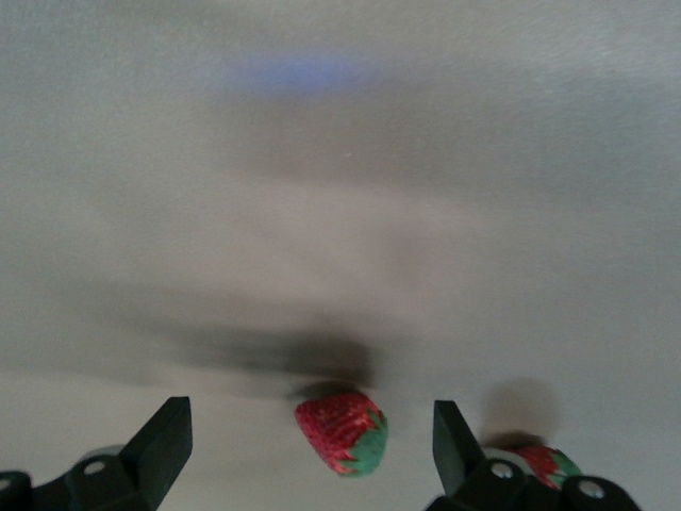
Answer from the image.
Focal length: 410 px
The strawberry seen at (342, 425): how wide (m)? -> Roughly 0.030 m
